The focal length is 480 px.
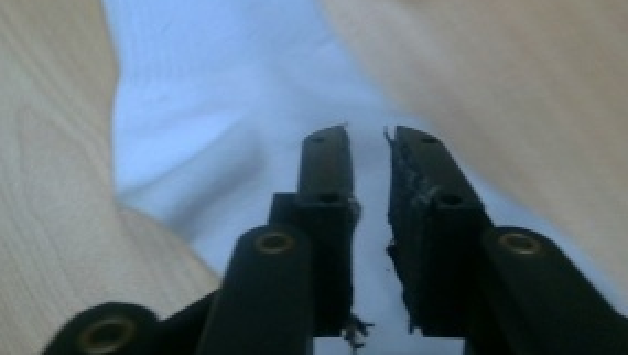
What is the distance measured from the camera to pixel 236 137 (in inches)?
5.94

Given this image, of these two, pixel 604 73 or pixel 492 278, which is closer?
pixel 492 278

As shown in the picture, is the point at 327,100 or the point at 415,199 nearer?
the point at 415,199

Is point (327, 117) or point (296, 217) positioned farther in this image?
point (327, 117)

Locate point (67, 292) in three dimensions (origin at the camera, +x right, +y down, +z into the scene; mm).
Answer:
(-74, 34, 146)

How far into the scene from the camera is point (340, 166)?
0.091 metres

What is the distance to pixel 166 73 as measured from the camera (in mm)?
158

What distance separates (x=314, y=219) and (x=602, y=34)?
0.514 feet

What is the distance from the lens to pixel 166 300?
5.81 inches

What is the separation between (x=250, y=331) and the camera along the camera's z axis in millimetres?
56

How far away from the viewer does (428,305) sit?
8.0cm

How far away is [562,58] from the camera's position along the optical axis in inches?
6.74

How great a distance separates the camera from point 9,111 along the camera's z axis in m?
0.153

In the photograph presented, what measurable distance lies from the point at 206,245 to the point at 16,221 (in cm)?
5.8

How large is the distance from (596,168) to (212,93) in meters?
0.135

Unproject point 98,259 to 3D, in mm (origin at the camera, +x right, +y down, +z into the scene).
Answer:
(-66, 25, 148)

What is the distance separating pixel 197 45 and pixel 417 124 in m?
0.079
